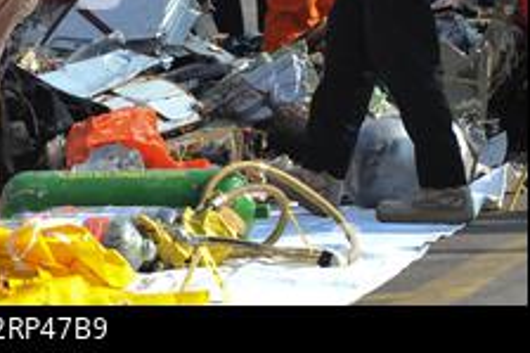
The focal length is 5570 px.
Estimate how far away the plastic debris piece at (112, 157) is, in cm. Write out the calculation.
Edge pixels: (70, 167), (145, 167)
True span: about 26.2 cm
Span in pixels = 145 - 70 = 75 px
Depth = focal length * true span / span in pixels = 5570 * 26.2 / 75 = 1945.8 cm
